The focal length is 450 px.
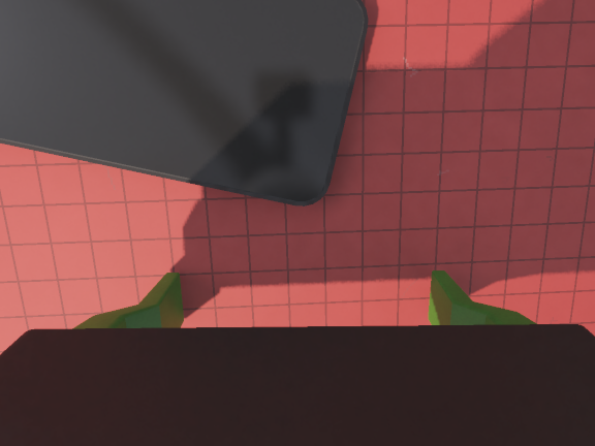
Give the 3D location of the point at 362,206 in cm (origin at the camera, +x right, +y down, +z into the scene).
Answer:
(2.3, -0.6, 16.2)

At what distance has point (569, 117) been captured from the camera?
0.510ft

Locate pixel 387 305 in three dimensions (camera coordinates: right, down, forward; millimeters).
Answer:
(35, 31, 172)

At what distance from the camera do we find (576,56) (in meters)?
0.150

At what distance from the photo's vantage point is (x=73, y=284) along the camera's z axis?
166 mm

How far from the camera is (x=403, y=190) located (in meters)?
0.161

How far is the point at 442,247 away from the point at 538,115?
0.184 feet

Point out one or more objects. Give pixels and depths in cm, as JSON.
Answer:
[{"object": "phone", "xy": [175, 75], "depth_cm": 14.1}]

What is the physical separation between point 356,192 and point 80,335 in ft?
0.318

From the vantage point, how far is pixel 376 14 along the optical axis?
5.73 inches

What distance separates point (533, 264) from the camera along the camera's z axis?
0.169 meters

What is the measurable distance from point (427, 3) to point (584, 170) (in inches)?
3.22

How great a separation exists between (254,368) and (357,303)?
0.283 ft

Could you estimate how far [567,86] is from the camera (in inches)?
6.01

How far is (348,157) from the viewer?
157mm
